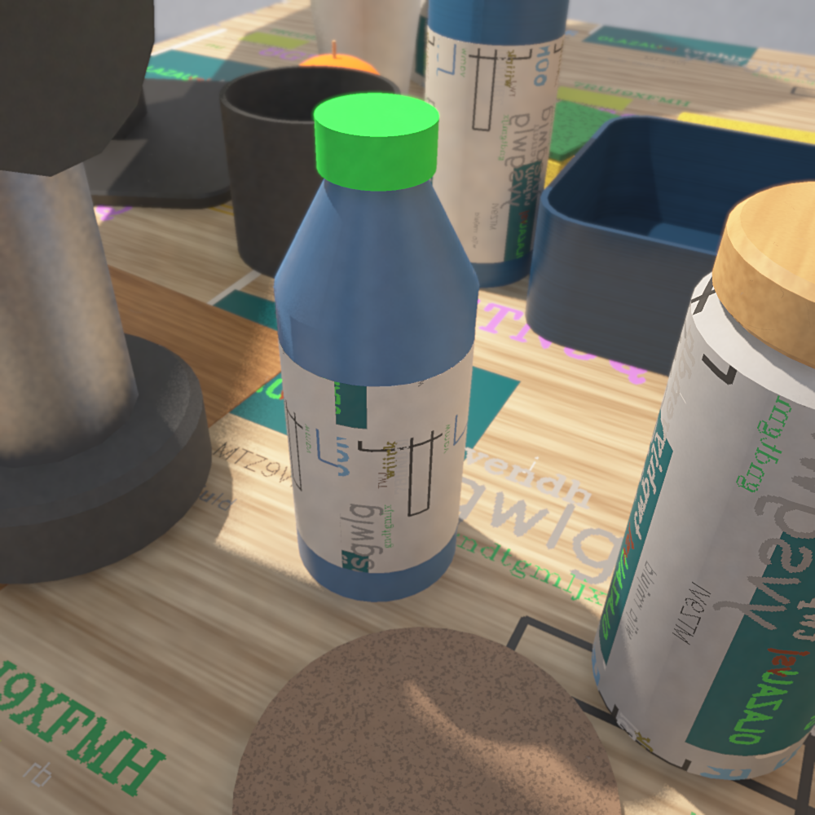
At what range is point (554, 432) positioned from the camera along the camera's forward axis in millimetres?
335

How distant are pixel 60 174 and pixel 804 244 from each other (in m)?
0.188

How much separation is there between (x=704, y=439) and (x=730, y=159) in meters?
0.339

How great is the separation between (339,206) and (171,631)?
14.6 cm

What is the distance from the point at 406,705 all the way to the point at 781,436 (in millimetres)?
136

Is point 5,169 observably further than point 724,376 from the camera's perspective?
Yes

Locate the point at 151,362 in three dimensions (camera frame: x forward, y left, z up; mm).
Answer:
(306, 98, 17)

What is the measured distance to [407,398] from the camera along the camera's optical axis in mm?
213

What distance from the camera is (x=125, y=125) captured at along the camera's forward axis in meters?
0.549

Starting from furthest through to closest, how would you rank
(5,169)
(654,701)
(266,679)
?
1. (266,679)
2. (654,701)
3. (5,169)

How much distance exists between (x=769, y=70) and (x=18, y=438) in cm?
74.6

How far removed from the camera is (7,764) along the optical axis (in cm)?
22.0

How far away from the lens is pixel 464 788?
8.42 inches

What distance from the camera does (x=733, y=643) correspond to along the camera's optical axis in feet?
0.598

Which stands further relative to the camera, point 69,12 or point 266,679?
point 266,679

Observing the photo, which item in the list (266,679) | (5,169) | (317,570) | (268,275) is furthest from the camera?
(268,275)

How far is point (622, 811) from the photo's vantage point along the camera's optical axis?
0.214m

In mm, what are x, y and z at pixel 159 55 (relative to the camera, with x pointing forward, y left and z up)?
(736, 228, 323)

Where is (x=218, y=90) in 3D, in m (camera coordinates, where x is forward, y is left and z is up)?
(0.633, 0.150, 0.250)

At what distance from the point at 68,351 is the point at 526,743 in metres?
0.177

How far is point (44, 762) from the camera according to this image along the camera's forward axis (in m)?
0.221

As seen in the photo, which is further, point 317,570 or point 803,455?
point 317,570

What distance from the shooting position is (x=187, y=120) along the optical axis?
58.1cm
